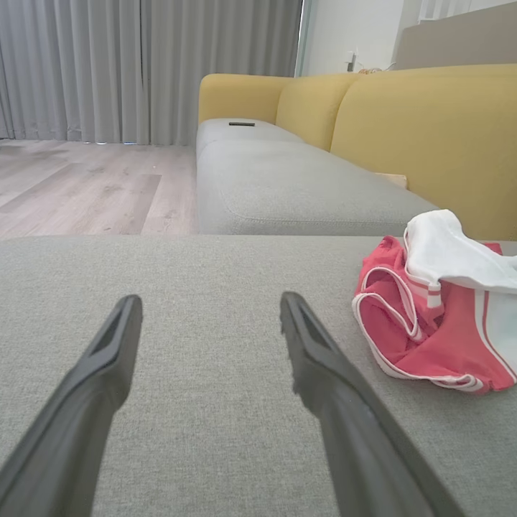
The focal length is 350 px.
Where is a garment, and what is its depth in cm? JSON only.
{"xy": [459, 318], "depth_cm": 26.7}
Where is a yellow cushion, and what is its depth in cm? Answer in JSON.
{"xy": [312, 94], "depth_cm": 194.2}
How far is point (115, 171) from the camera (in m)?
2.515
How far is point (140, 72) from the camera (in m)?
3.413
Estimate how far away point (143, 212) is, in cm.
175.5
